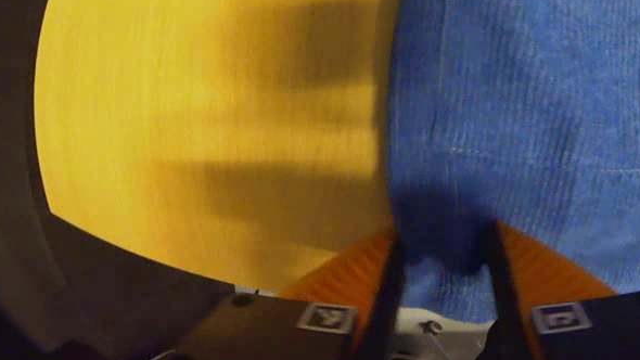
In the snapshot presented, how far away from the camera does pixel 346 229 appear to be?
158mm

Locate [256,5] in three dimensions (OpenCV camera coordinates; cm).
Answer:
(-3.6, -8.8, 14.5)

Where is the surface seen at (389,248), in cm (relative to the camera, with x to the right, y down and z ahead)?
(2.4, 2.9, 12.3)

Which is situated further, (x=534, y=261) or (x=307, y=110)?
(x=307, y=110)

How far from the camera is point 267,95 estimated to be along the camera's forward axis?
0.154 meters

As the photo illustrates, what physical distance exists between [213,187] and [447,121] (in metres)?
0.124

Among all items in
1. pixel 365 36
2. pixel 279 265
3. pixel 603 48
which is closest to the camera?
pixel 603 48

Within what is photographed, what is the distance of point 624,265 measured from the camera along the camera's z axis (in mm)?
102

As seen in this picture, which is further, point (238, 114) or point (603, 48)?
point (238, 114)

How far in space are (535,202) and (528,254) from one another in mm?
28

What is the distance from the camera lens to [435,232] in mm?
128

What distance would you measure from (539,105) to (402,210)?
6.8 cm

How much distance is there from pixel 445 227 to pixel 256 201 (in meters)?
0.091

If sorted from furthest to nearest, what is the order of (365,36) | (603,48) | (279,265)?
(279,265) → (365,36) → (603,48)

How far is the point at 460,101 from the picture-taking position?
0.112m

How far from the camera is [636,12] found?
8.2 centimetres

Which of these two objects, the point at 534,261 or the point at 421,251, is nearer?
the point at 534,261

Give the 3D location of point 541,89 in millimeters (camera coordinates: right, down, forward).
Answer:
(76, -34, 98)

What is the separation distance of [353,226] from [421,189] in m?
0.043

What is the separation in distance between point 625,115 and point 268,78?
15.3cm

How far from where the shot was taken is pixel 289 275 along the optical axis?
0.178 metres

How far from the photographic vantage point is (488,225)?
120mm

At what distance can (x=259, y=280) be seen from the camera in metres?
0.187
